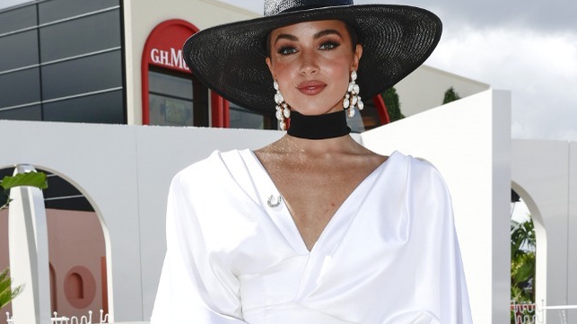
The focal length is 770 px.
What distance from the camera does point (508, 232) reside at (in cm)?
678

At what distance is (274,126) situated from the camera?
17.1 meters

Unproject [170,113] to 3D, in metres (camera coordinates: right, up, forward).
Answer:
(-2.34, 0.96, 15.30)

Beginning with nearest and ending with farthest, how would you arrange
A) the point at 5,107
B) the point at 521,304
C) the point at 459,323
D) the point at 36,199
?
the point at 459,323 → the point at 36,199 → the point at 521,304 → the point at 5,107

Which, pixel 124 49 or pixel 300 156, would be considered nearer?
pixel 300 156

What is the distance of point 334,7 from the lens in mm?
1978

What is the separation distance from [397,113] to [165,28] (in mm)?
7130

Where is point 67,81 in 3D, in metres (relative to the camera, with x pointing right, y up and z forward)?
(-4.53, 1.66, 15.93)

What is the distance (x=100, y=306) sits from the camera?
54.1ft

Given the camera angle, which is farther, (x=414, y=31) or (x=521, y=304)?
(x=521, y=304)

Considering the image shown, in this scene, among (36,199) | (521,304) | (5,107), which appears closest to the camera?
(36,199)

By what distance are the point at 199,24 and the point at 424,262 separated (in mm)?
13924

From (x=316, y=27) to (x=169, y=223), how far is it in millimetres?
664

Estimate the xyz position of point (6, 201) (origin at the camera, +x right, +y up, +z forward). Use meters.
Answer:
(-2.39, -0.33, 6.61)

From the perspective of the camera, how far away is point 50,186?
17.2 meters

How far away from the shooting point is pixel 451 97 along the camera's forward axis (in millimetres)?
21386

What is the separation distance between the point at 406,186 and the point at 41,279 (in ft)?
18.0

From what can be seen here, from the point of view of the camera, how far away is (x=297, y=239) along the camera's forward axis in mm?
1954

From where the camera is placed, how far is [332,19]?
2.12 metres

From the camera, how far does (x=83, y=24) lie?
15.3 meters

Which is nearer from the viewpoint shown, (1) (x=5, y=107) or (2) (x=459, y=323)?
(2) (x=459, y=323)

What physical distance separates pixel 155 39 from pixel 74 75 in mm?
2363

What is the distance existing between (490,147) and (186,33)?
9.54 metres
